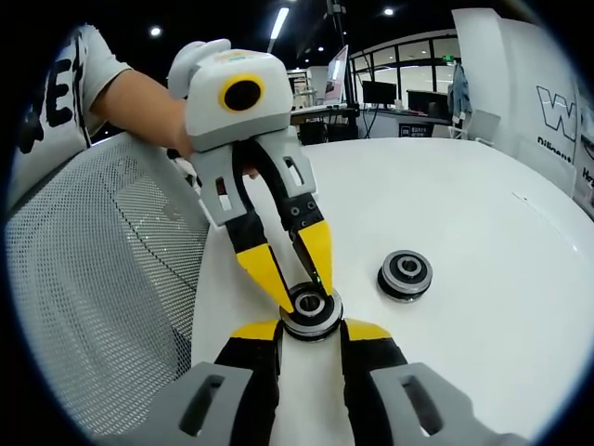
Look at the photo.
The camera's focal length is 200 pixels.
The distance from the camera to the spot at pixel (371,188) is 28.7 cm.
The camera sees the spot at pixel (259,220) at a depth of 12.1 cm.
Seen from the camera, the spot at pixel (381,101) lies at a depth of 206.6 cm.
Going straight from the spot at pixel (381,101) to the spot at pixel (399,150) covers 230.0 cm.
Between the spot at pixel (367,307) and the spot at pixel (269,60), the one that lies farther from the camera is the spot at pixel (367,307).
A string stretched from the spot at pixel (371,188) to the spot at pixel (259,220) would measure 21.9 cm.
Between the spot at pixel (441,108) and the spot at pixel (367,307), the distance is 261.4 cm.
The camera depth at the spot at pixel (399,150) is 45.6 cm.
